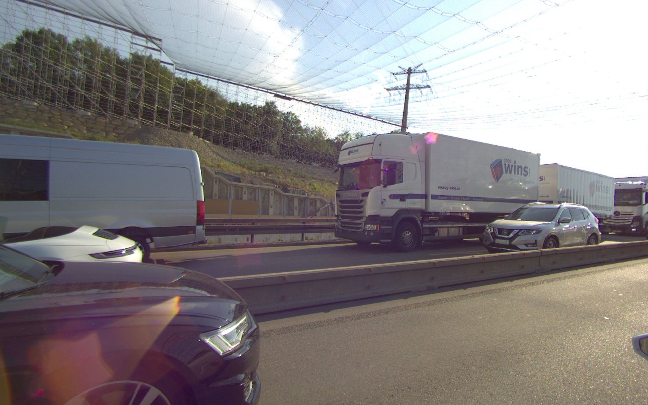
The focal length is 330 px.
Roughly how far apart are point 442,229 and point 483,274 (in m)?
5.20

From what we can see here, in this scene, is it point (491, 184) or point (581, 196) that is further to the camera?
point (581, 196)

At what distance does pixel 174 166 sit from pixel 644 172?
99.7ft

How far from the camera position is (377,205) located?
10.3 metres

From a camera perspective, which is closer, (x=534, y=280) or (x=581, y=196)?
(x=534, y=280)

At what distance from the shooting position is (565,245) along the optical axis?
29.1ft

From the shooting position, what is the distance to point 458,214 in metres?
15.2

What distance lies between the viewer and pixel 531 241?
9.58 m

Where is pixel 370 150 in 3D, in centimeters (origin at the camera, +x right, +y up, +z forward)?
(137, 165, 1043)

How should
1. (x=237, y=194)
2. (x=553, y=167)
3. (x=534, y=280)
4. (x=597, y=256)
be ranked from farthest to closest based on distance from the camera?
(x=237, y=194), (x=553, y=167), (x=597, y=256), (x=534, y=280)

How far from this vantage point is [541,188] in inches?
663

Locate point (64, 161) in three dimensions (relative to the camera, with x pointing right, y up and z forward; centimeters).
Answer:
(-528, 84, 670)

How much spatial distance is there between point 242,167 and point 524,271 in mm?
69289

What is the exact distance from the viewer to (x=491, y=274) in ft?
23.1

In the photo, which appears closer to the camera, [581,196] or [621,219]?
[581,196]

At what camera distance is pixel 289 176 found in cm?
7384

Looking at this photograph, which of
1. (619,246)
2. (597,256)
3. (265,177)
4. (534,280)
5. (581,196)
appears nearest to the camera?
(534,280)

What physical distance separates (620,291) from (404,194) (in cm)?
595

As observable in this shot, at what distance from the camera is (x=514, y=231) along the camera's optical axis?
32.2 ft

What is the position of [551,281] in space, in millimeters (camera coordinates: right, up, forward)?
(4457, -1465, 6565)

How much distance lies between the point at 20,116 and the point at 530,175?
236ft

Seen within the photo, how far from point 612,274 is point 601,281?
104 centimetres

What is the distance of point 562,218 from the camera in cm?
1006
